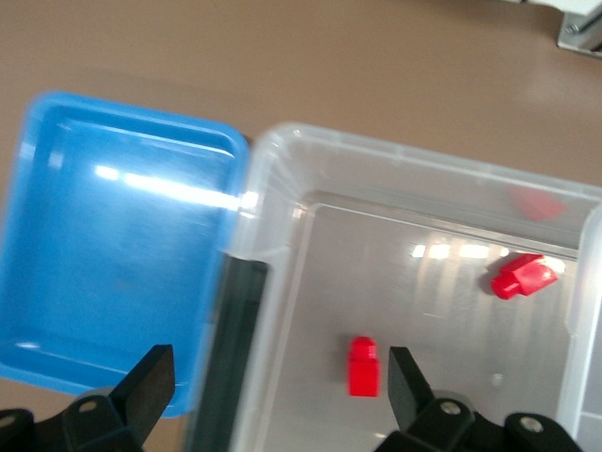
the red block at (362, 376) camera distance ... 0.381 m.
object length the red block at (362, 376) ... 0.060 m.
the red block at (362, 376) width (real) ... 0.033 m.
